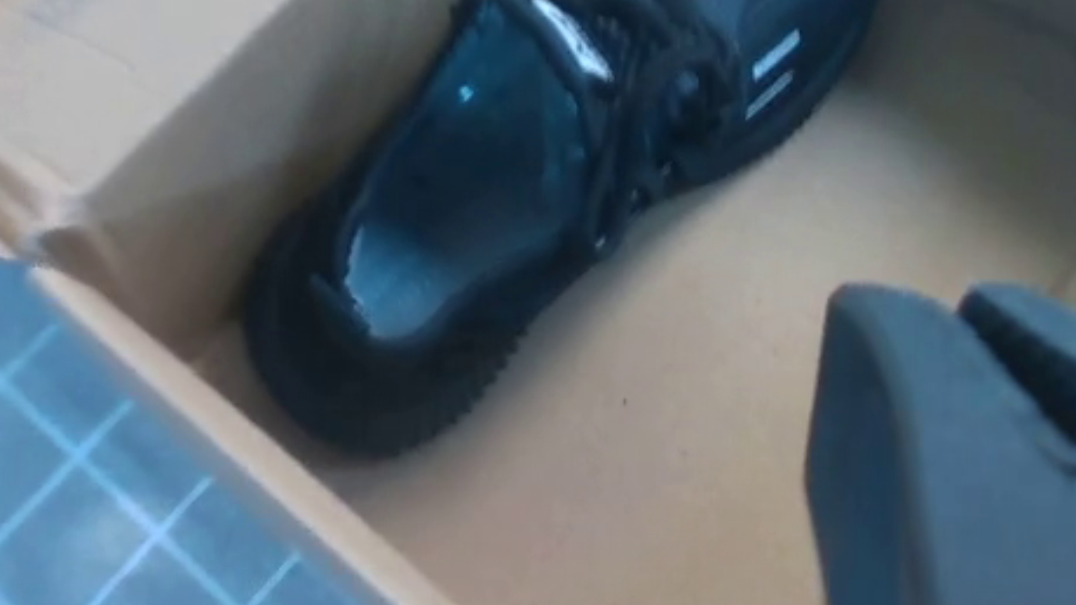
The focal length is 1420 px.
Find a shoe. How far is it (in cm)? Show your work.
Position in the image: (587, 130)
Edge pixels: (459, 1), (639, 214)
Span in pixels = √((639 - 459)² + (214 - 1)²) = 279 px
Physical span ≈ 9.1 cm
Distance from the camera = focal length × physical span / span in pixels = 1420 × 9.1 / 279 = 46.3 cm
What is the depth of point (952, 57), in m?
0.510
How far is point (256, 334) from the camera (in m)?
0.464
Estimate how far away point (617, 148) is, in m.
0.436
